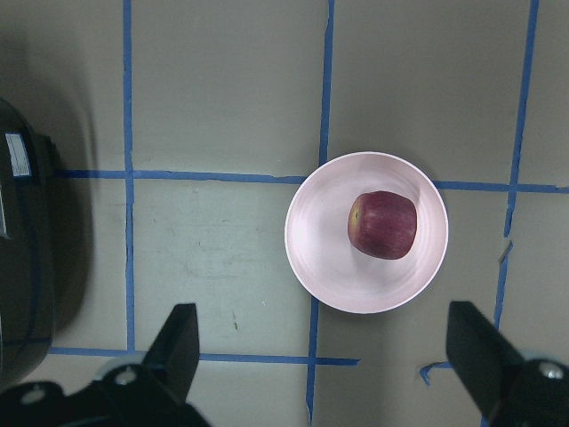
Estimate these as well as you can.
If the apple were pushed a little toward the left edge of the frame, would it get farther from the centre?
Options: yes | no
no
Which way should the camera pan to bring the apple to the middle of the frame: left or right?
Options: left | right
right
